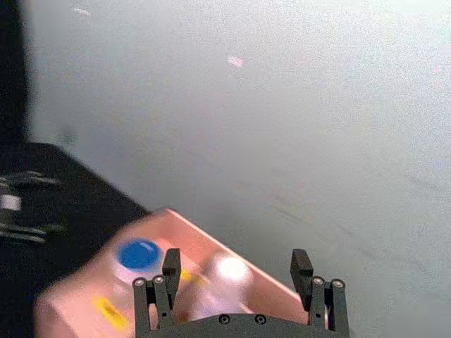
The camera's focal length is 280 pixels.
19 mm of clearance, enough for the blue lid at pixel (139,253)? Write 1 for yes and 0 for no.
0
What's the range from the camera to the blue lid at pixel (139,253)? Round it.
0.31 m
